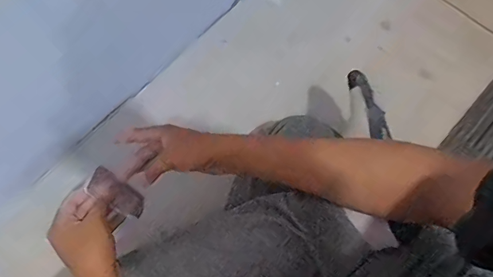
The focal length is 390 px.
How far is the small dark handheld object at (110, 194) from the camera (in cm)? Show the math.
Edges: (90, 176), (141, 213)
Physical size ≈ 8.6 cm
Apparent size = √((141 − 90)² + (213 − 176)²) = 63 px
Depth = focal length × physical size / apparent size = 390 × 8.6 / 63 = 53.2 cm
